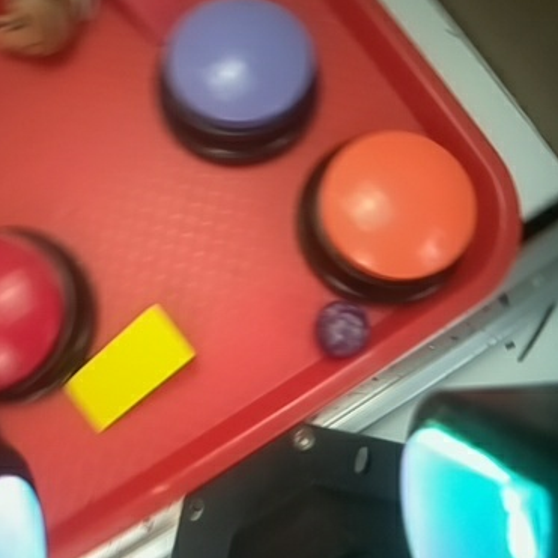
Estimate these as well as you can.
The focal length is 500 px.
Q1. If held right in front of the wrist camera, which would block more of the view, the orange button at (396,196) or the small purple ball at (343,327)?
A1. The orange button.

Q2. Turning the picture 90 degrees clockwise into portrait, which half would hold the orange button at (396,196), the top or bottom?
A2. Bottom.

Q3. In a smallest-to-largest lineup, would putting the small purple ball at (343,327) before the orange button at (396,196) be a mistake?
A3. No.

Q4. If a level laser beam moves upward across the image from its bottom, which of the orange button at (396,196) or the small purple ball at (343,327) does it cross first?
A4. The small purple ball.

